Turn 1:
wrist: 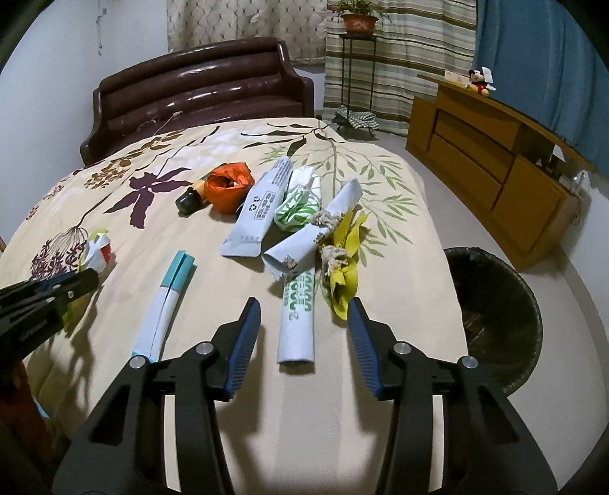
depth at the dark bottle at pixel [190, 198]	20.2 cm
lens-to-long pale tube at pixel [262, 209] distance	16.9 cm
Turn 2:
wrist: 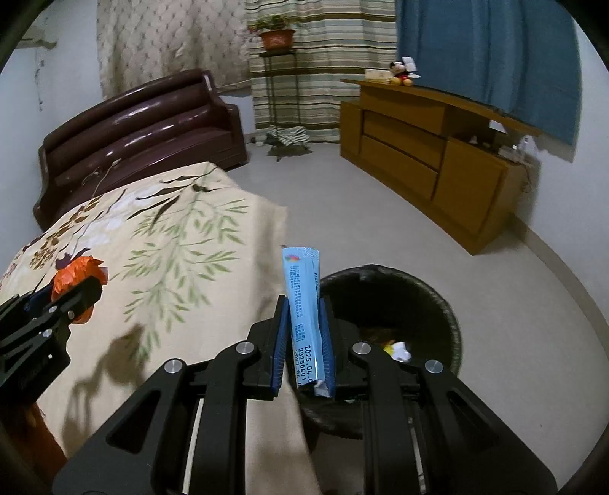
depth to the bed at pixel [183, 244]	24.8 cm
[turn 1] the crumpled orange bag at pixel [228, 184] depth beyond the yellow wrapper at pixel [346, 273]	6.2 cm
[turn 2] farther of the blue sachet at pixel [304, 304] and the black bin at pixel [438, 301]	the black bin
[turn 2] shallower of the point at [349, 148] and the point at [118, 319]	the point at [118, 319]
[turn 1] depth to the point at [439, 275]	15.2 cm
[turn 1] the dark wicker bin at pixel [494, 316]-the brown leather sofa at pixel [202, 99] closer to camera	the dark wicker bin
